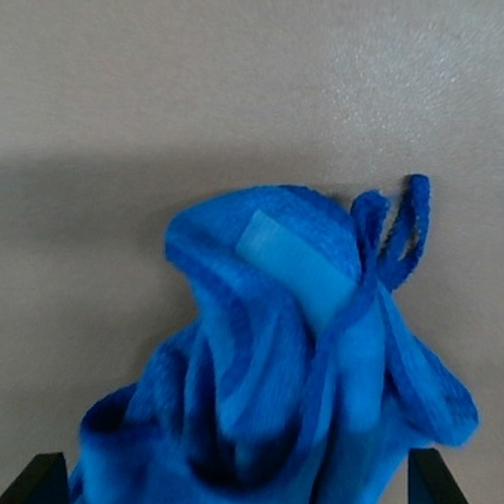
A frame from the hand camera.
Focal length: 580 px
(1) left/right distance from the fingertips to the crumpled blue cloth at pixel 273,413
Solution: 1.0 cm right
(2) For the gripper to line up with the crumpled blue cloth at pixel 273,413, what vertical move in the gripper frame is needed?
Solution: 2.0 cm up
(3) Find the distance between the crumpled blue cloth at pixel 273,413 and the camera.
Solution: 14.8 cm
